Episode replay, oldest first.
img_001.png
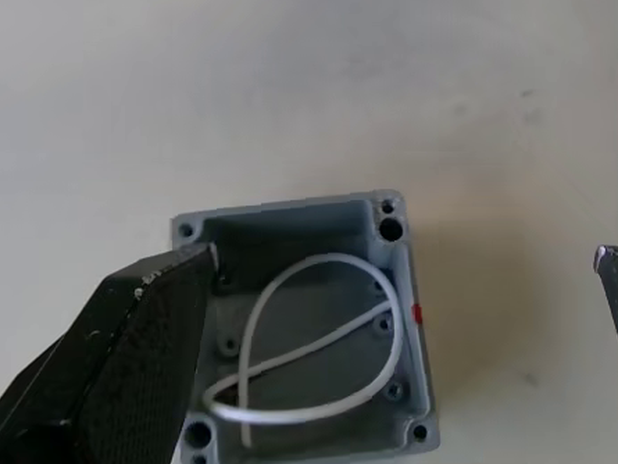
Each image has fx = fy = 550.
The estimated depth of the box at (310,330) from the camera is 176 millimetres.
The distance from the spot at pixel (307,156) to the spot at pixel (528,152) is 88 millimetres.
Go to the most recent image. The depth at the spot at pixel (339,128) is 216 millimetres.
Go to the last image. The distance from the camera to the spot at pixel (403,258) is 157 millimetres.
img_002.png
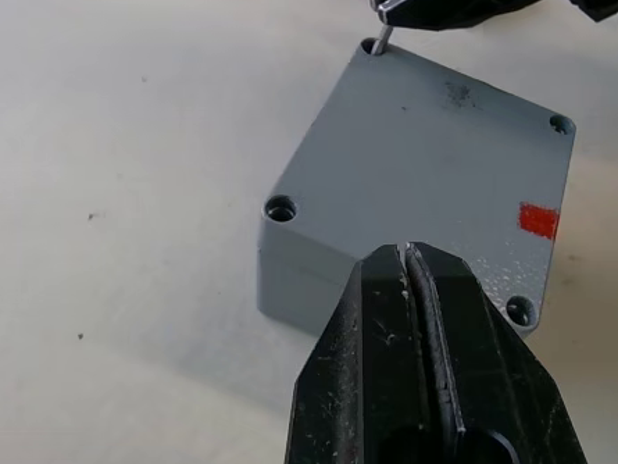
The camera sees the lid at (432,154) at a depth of 149 millimetres.
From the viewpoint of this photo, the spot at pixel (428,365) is 66 millimetres away.
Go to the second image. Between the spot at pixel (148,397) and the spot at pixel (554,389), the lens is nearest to the spot at pixel (554,389).
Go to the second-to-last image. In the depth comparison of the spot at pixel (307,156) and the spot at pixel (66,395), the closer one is the spot at pixel (66,395).
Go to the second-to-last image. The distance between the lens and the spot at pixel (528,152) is 212 millimetres.
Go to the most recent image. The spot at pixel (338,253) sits 132 millimetres from the camera.
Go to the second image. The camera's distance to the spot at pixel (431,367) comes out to 65 millimetres.
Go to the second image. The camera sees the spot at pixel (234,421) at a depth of 157 millimetres.
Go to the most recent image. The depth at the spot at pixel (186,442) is 153 millimetres.
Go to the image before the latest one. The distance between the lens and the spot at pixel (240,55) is 227 millimetres.
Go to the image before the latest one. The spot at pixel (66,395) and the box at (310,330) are 119 millimetres apart.
